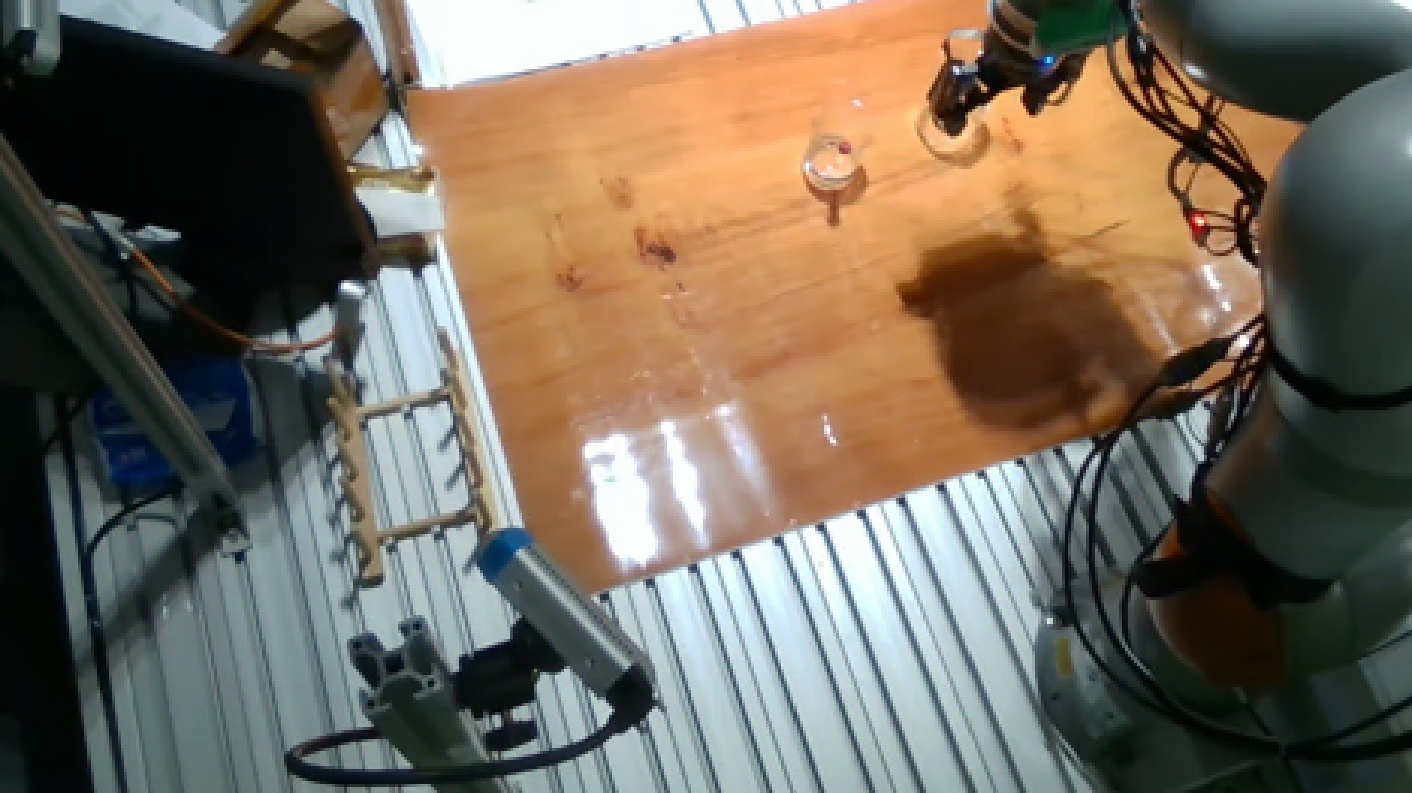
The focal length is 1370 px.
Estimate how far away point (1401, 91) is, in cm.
73.2
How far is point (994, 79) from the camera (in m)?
1.254
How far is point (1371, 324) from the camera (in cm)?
73.4
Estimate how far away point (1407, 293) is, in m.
0.716
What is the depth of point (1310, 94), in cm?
83.9
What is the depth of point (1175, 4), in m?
0.871
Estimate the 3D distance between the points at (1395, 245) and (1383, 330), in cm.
6.0
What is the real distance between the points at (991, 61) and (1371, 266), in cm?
56.7
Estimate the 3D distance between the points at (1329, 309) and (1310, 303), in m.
0.010
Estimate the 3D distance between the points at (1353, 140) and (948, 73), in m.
0.559
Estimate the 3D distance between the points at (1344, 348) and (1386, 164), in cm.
11.1
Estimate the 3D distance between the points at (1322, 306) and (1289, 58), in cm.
17.3
